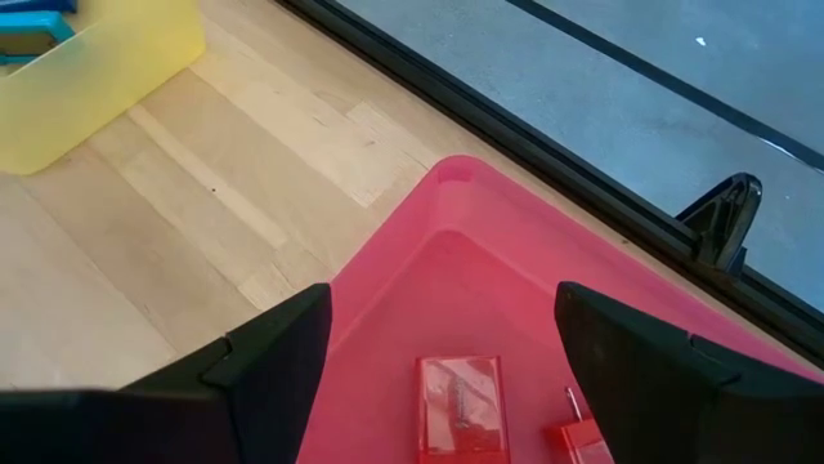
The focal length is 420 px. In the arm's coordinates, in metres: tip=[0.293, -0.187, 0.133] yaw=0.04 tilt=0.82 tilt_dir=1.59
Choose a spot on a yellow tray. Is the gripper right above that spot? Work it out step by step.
Yellow tray: pixel (135, 43)
Going straight down, the gripper lands at: (427, 369)
Gap right in the picture ≈ -0.199 m
Gap up in the picture ≈ 0.210 m
Picture right, in the arm's axes = (cos(yaw), sin(yaw)) = (cos(0.04), sin(0.04)) = (0.999, 0.040)
Picture up, in the arm's axes = (-sin(yaw), cos(yaw)) = (-0.040, 0.999)
Move = gap right · picture right + gap up · picture up = -0.199 · (0.999, 0.040) + 0.210 · (-0.040, 0.999) = (-0.207, 0.202) m
New position = tip + move = (0.293, -0.187) + (-0.207, 0.202) = (0.086, 0.015) m
Length of the move = √((-0.207)² + 0.202²) = 0.289 m
Lined up (within 0.02 m)? 0.289 ≥ 0.02, so no
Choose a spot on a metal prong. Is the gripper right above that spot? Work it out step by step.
Metal prong: pixel (576, 413)
Going straight down, the gripper lands at: (427, 369)
Gap right in the picture ≈ 0.084 m
Gap up in the picture ≈ -0.019 m
Picture right, in the arm's axes = (cos(yaw), sin(yaw)) = (cos(0.04), sin(0.04)) = (0.999, 0.040)
Picture up, in the arm's axes = (-sin(yaw), cos(yaw)) = (-0.040, 0.999)
Move = gap right · picture right + gap up · picture up = 0.084 · (0.999, 0.040) + (-0.019) · (-0.040, 0.999) = (0.085, -0.016) m
New position = tip + move = (0.293, -0.187) + (0.085, -0.016) = (0.378, -0.203) m
Length of the move = √(0.085² + (-0.016)²) = 0.086 m
Lined up (within 0.02 m)? 0.086 ≥ 0.02, so no
